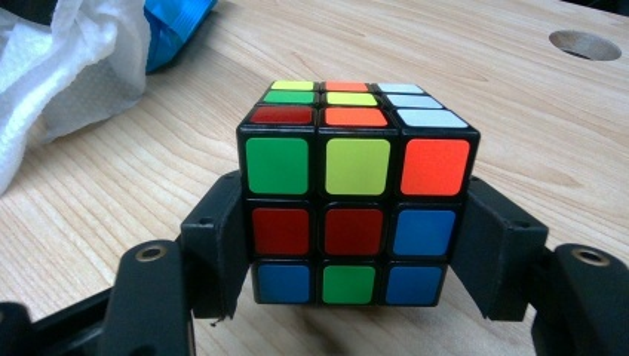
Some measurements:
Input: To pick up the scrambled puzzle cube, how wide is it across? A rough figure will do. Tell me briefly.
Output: Looks like 0.06 meters.
